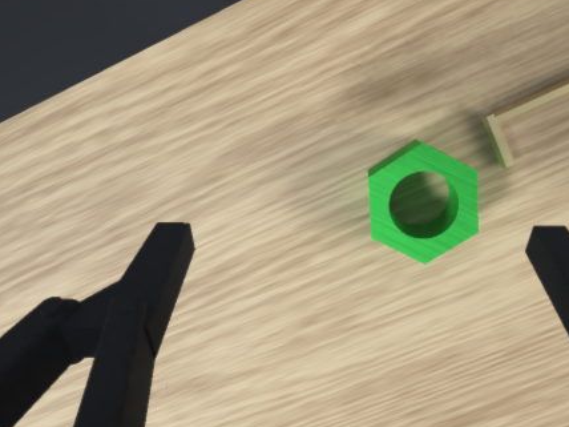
quick check: the spot at x=13, y=135 or the nut at x=435, y=230 closer to cam?
the nut at x=435, y=230
Check: the hex key at x=543, y=100 nearer than 3 inches to camera? (yes/no)
no
Let me know whether the spot at x=487, y=315 is farther from the camera than 10 inches. (yes/no)
no
Range to the spot at x=231, y=334, in inches?
approx. 8.3 inches
Work out how far the spot at x=347, y=314 is from the camera's viewpoint. (Unit: inches)
approx. 7.8 inches
Can you tell how far the spot at x=64, y=172 is from the camera, in inches?
approx. 8.1 inches
How far do you reckon the hex key at x=543, y=100 is from the nut at x=435, y=230, in inches?
approx. 2.4 inches
